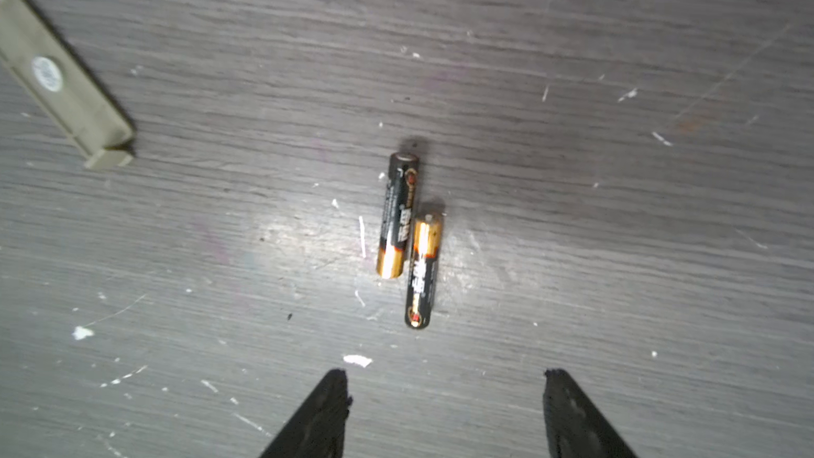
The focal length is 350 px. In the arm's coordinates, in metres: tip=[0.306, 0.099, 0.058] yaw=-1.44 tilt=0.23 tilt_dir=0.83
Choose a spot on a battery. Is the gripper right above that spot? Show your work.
Battery: at (403, 174)
Where the gripper would land: (462, 285)
Offset right in the image ≈ -0.019 m
Offset up in the image ≈ 0.045 m
Image right, in the arm's axes = (cos(yaw), sin(yaw)) = (cos(-1.44), sin(-1.44)) = (0.130, -0.991)
Image up, in the arm's axes = (-sin(yaw), cos(yaw)) = (0.991, 0.130)
Move = offset right × image right + offset up × image up = -0.019 × (0.130, -0.991) + 0.045 × (0.991, 0.130) = (0.042, 0.025) m
Target = tip + move = (0.306, 0.099) + (0.042, 0.025) = (0.348, 0.124) m
Distance to move = √(0.042² + 0.025²) = 0.049 m
Lined up (within 0.02 m)? 0.049 ≥ 0.02, so no
